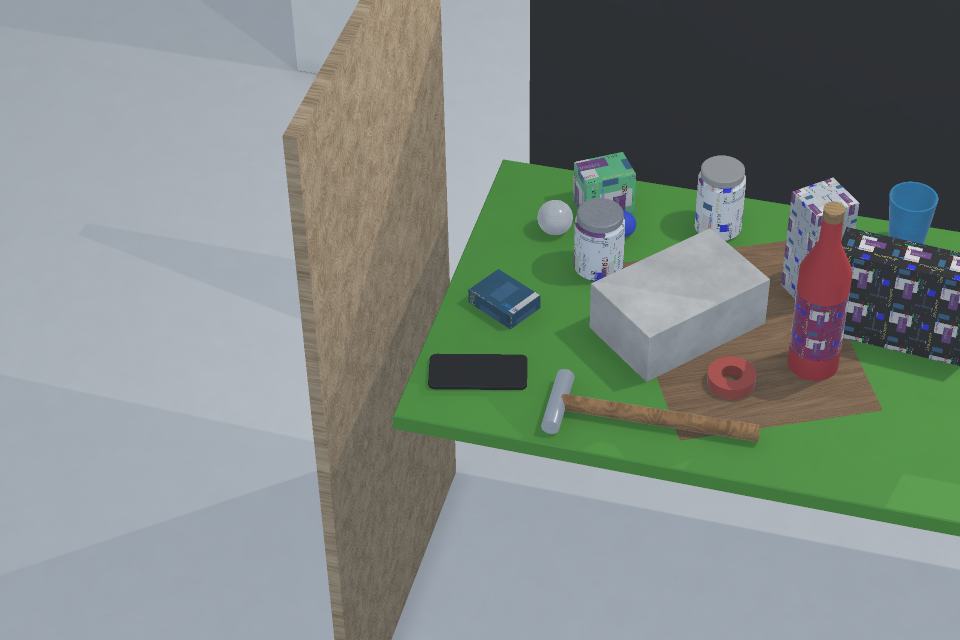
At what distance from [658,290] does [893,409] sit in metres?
0.386

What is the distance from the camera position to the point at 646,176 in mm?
3575

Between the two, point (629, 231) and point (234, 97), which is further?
point (234, 97)

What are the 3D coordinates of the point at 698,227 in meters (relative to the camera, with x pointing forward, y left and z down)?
(3.179, -0.351, -0.149)

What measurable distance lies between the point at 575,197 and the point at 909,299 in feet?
1.983

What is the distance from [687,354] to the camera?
9.725ft

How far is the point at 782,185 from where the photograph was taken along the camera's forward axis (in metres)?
3.505

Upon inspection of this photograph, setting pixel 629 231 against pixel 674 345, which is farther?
pixel 629 231

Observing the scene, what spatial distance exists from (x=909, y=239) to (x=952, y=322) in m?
0.235

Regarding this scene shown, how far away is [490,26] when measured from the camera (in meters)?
5.065

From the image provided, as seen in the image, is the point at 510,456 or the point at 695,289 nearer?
the point at 695,289

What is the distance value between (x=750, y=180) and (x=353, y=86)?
987 mm

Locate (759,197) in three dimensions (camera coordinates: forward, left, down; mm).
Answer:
(3537, -500, -219)

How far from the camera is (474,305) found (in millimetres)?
3073

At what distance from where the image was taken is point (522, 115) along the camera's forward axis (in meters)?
4.786

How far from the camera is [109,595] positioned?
12.172 feet

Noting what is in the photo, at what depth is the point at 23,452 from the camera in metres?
3.985
